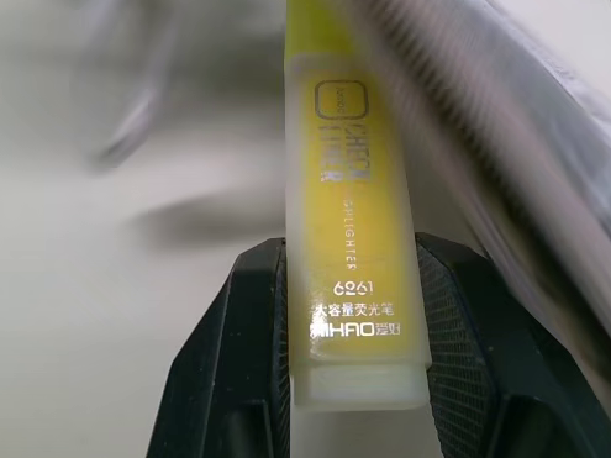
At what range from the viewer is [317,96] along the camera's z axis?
9.9cm

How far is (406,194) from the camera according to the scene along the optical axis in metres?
0.090

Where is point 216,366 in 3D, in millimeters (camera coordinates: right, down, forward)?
(-11, 18, 63)

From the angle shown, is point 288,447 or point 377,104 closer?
point 288,447

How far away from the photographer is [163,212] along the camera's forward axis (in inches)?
5.12

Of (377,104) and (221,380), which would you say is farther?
(377,104)

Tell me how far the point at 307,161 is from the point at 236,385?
4.6 centimetres

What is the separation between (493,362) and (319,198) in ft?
0.135

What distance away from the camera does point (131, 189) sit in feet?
0.427

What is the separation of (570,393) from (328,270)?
39mm

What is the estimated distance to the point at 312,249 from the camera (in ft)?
0.275

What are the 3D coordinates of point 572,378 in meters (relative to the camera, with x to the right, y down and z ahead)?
(0.033, 0.018, 0.060)

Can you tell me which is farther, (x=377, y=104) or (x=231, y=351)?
(x=377, y=104)

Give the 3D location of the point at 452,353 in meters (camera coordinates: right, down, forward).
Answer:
(0.021, 0.018, 0.069)

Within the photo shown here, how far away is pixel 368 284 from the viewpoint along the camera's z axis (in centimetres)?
8.1

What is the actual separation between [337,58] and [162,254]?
6.5 cm

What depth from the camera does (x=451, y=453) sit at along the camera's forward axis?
0.229 ft

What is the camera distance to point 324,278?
0.081m

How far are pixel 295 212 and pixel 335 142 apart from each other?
1.7cm

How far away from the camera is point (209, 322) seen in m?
0.068

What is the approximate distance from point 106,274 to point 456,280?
0.277 feet
